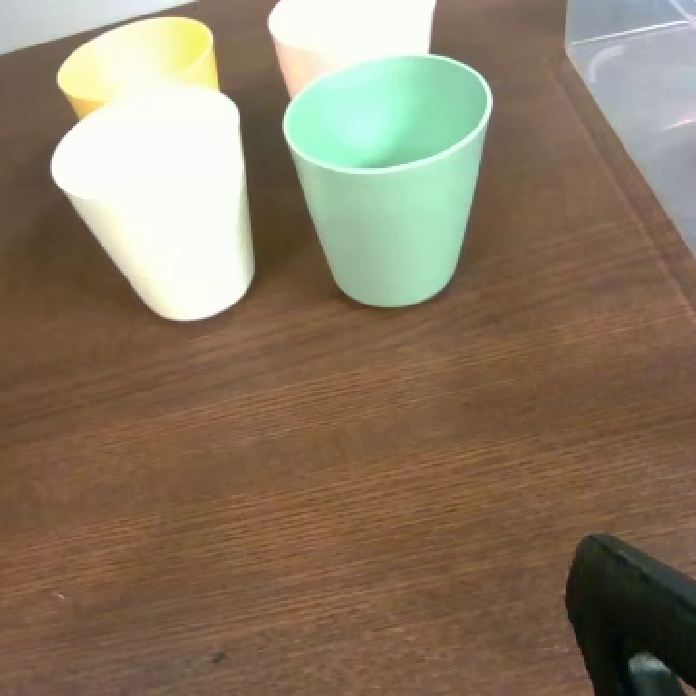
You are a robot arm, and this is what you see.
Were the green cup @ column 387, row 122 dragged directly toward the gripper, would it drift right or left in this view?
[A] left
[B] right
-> A
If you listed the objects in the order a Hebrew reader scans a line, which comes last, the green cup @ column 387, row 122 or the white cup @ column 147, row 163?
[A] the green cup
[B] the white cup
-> B
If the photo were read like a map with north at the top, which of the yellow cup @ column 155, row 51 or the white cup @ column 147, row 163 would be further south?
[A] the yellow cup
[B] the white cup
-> B
